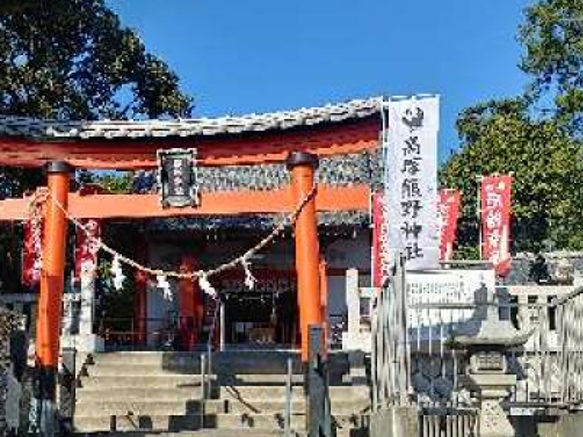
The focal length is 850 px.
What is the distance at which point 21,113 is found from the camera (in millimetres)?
20412

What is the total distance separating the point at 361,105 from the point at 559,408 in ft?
17.6

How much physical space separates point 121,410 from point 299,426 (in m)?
2.73

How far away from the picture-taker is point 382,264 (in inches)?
664

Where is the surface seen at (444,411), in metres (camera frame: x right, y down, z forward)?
(1.87, 2.36, 10.41)

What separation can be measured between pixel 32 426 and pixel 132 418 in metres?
2.64

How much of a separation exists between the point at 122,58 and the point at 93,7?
2079mm

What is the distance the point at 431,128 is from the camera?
472 inches

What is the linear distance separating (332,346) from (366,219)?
4.19 m

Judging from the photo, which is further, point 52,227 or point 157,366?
point 157,366

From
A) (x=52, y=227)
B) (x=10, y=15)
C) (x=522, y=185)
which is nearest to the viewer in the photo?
(x=52, y=227)

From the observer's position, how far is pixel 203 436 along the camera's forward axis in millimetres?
9864

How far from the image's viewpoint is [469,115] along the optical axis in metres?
33.9

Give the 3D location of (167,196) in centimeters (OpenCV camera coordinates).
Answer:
(-188, -33, 1281)

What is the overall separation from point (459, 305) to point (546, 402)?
155 cm

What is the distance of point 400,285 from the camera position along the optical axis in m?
7.71

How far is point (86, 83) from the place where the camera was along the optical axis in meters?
22.5

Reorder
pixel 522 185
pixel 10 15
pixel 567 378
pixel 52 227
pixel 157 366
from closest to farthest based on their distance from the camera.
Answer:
pixel 567 378
pixel 52 227
pixel 157 366
pixel 10 15
pixel 522 185

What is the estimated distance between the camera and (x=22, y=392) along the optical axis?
8.86 m

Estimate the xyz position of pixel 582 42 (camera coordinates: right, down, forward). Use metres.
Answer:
(11.39, -6.86, 34.70)

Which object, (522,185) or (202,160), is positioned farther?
(522,185)

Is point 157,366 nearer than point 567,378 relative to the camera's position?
No

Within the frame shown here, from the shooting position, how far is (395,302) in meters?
7.97
